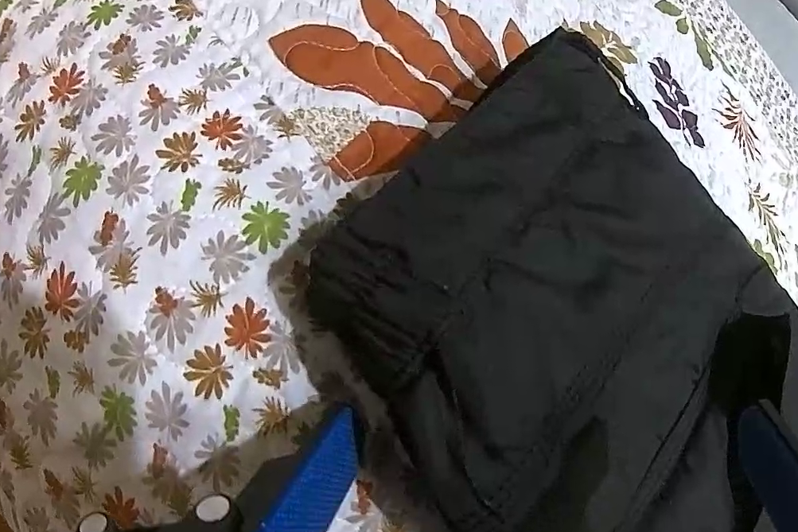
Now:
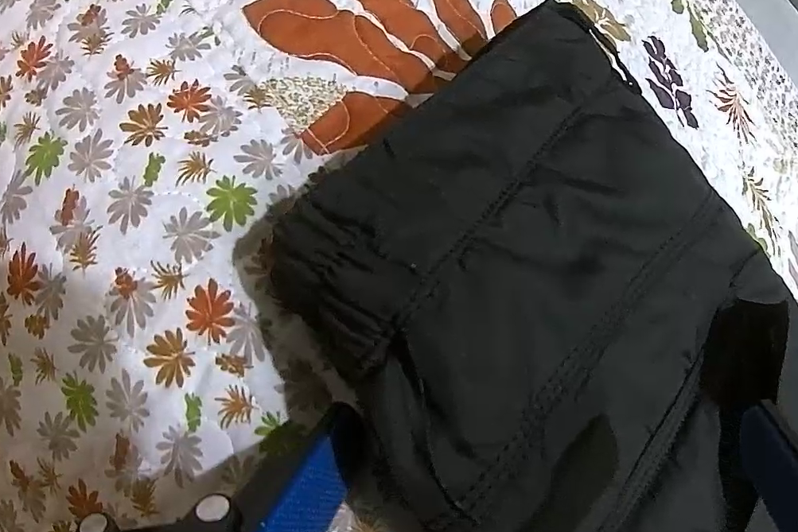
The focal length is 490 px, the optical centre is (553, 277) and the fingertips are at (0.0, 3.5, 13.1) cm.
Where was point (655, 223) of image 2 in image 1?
[664, 243]
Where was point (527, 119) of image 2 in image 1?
[541, 147]
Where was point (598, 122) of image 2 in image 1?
[607, 148]
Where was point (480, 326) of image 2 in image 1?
[504, 341]
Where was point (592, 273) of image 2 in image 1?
[604, 290]
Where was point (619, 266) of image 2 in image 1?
[630, 284]
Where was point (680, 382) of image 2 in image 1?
[689, 391]
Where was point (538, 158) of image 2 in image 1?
[553, 184]
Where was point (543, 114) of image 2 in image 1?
[556, 141]
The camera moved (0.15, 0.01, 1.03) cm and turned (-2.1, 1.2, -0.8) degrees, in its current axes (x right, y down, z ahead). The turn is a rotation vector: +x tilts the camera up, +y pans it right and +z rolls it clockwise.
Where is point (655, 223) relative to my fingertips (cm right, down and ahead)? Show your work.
In image 1: (664, 243)
Lens distortion: small
Without the rotation = (664, 243) rotated by (2.1, -1.2, 0.8) degrees = (654, 227)
Shift in y = 227 − 223 = 4 px, too small to triangulate
Depth ≈ 16.0 cm
Right of the camera = (x − centre x) × depth / focal length = (655 − 553) × 16.0 / 490 = 3.3 cm
Down from the camera = (y − centre y) × depth / focal length = (223 − 277) × 16.0 / 490 = -1.8 cm
From the fingertips = (right, down, depth) − fingertips = (3.3, -1.8, 16.0) − (0.0, 3.5, 13.1) = (3.3, -5.3, 2.9) cm
If I closed now, would that point be between the fingertips? no
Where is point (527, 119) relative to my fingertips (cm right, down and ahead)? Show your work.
In image 1: (541, 147)
Lens distortion: small
Without the rotation = (541, 147) rotated by (2.1, -1.2, 0.8) degrees = (533, 127)
Shift in y = 127 − 119 = 8 px, too small to triangulate
Depth ≈ 13.9 cm
Right of the camera = (x − centre x) × depth / focal length = (527 − 553) × 13.9 / 490 = -0.7 cm
Down from the camera = (y − centre y) × depth / focal length = (119 − 277) × 13.9 / 490 = -4.5 cm
From the fingertips = (right, down, depth) − fingertips = (-0.7, -4.5, 13.9) − (0.0, 3.5, 13.1) = (-0.7, -8.0, 0.8) cm
If I closed now, would that point be between the fingertips? no
